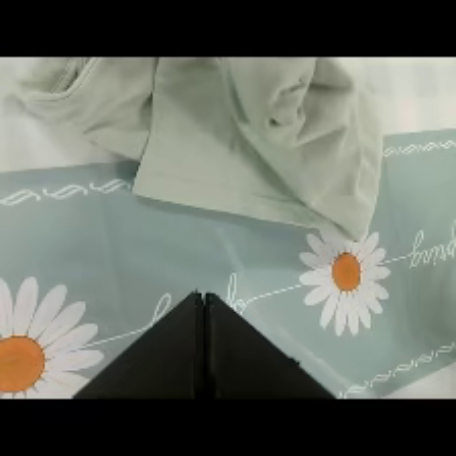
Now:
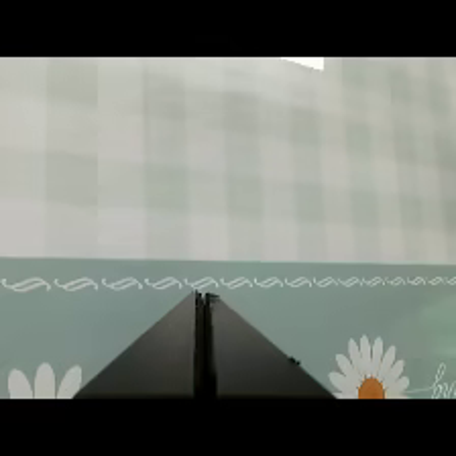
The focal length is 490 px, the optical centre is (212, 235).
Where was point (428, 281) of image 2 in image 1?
[401, 151]
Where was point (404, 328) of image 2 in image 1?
[377, 201]
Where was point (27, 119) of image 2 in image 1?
out of view
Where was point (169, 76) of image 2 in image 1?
out of view
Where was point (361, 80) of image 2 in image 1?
out of view
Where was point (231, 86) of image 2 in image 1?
out of view
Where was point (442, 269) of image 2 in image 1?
[416, 136]
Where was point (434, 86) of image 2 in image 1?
out of view
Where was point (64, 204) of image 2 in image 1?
out of view
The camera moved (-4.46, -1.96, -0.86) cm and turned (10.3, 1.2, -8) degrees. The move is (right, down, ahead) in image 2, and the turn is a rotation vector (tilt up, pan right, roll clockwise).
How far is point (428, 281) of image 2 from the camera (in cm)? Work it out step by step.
In image 1: (401, 151)
Lens distortion: small
With the camera's turn undone = (401, 151) rotated by (-10.3, -1.2, 8) degrees = (391, 266)
Disparity in x = 391 − 428 = -37 px
Pixels from centre = 391 − 212 = 179 px
Depth = (focal length × move right − pixels from centre × move ahead) ÷ disparity = (490 × (-4.46) − 179 × (-0.86)) ÷ (-37) = (-2185.4 − (-153.94)) ÷ (-37) = -2031.46 ÷ (-37) = 54.9 cm
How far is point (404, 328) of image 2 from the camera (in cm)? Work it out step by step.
In image 1: (377, 201)
Lens distortion: small
With the camera's turn undone = (377, 201) rotated by (-10.3, -1.2, 8) degrees = (364, 312)
Disparity in x = 364 − 404 = -40 px
Pixels from centre = 364 − 212 = 152 px
Depth = (focal length × move right − pixels from centre × move ahead) ÷ disparity = (490 × (-4.46) − 152 × (-0.86)) ÷ (-40) = (-2185.4 − (-130.72)) ÷ (-40) = -2054.68 ÷ (-40) = 51.4 cm
